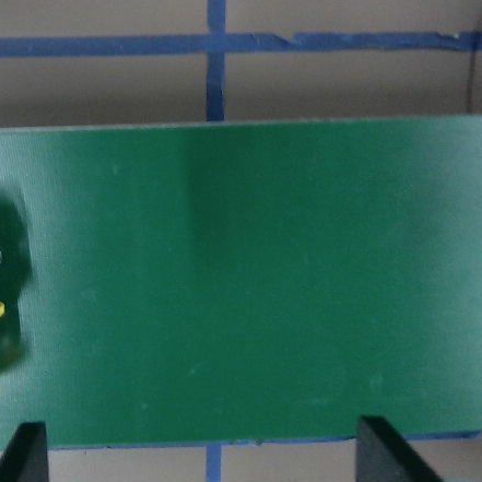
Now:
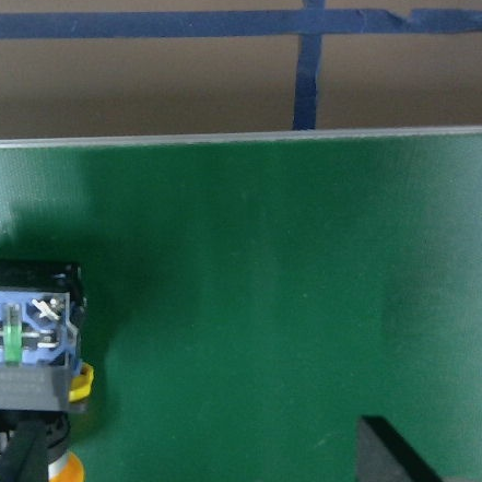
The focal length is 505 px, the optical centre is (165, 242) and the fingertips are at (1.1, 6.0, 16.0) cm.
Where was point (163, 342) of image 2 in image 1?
[63, 289]
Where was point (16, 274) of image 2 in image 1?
out of view
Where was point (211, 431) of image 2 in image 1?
[104, 361]
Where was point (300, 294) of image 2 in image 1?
[165, 249]
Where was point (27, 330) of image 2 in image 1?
out of view
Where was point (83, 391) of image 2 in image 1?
out of view
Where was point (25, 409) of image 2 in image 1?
out of view
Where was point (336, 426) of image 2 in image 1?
[202, 358]
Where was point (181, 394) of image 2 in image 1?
[79, 331]
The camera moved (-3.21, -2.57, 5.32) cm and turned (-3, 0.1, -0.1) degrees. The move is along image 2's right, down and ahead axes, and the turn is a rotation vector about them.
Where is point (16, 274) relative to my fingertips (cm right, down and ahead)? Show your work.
Match in image 1: out of view, so can't triangulate
Estimated depth ≈ 15.9 cm
Right of the camera = (x − centre x) × depth / focal length = (16 − 165) × 15.9 / 505 = -4.7 cm
Down from the camera = (y − centre y) × depth / focal length = (274 − 242) × 15.9 / 505 = 1.0 cm
Offset = (right, down, depth) − fingertips = (-4.7, 1.0, 15.9) − (1.1, 6.0, 16.0) = (-5.8, -5.0, -0.1) cm
Between the fingers? no
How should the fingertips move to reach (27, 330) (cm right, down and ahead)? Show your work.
Match in image 1: out of view, so can't triangulate
Estimated depth ≈ 15.3 cm
Right of the camera = (x − centre x) × depth / focal length = (27 − 165) × 15.3 / 505 = -4.2 cm
Down from the camera = (y − centre y) × depth / focal length = (330 − 242) × 15.3 / 505 = 2.7 cm
Offset = (right, down, depth) − fingertips = (-4.2, 2.7, 15.3) − (1.1, 6.0, 16.0) = (-5.3, -3.3, -0.7) cm
Between the fingers? no
